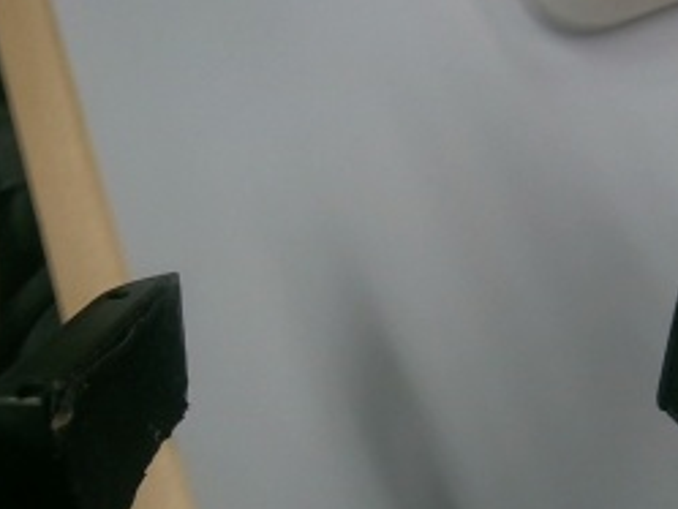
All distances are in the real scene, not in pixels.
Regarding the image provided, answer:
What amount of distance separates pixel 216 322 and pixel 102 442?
130 mm

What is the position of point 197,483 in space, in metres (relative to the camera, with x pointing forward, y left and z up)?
(0.182, 0.044, -0.071)

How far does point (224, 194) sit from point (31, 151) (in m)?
0.08

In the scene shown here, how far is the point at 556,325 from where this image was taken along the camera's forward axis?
18.7 cm

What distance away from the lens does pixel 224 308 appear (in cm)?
19.9

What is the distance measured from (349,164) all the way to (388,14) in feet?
0.21

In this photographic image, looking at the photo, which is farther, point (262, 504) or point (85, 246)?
point (85, 246)

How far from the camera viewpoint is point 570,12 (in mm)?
204

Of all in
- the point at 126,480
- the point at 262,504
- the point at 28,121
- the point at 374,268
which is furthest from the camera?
the point at 28,121

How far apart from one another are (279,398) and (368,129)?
0.10 metres

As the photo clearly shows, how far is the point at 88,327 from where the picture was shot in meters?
0.08

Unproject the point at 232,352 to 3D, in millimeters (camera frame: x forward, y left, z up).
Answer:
(194, 34, -32)

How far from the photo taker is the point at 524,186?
0.666 ft

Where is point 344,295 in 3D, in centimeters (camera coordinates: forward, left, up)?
(19.7, -0.2, -1.4)

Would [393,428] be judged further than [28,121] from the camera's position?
No

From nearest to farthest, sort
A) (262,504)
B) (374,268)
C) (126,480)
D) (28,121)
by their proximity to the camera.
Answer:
1. (126,480)
2. (262,504)
3. (374,268)
4. (28,121)

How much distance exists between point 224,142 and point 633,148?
0.476ft

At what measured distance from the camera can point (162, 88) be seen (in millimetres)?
229

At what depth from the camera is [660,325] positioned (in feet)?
0.60

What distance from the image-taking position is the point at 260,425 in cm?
18.6

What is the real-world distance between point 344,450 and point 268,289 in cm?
5.8

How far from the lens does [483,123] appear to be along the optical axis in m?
0.21

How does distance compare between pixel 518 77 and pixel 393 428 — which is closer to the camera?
pixel 393 428
